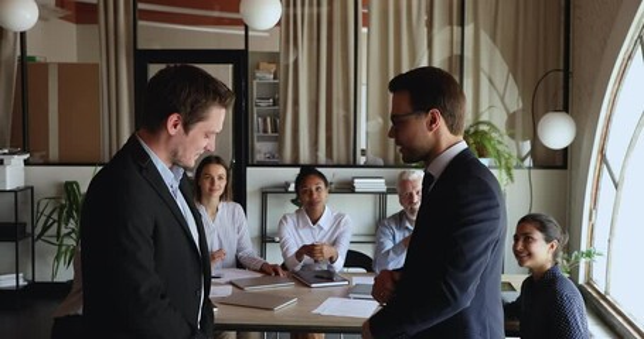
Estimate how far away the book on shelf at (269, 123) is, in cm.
690.6
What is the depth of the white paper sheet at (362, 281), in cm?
376.6
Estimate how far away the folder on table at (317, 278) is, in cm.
370.1
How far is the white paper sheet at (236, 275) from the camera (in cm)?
389.5
